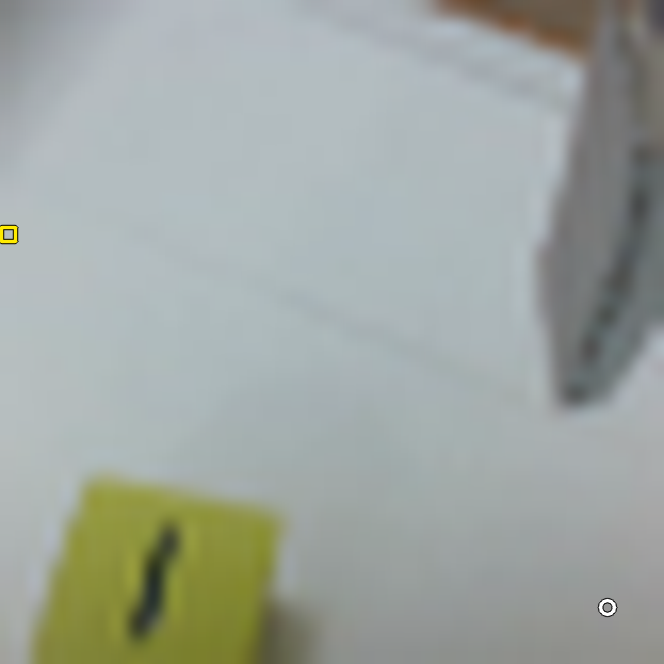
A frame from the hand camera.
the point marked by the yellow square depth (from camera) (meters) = 0.344
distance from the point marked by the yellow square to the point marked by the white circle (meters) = 0.138
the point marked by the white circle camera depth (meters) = 0.309
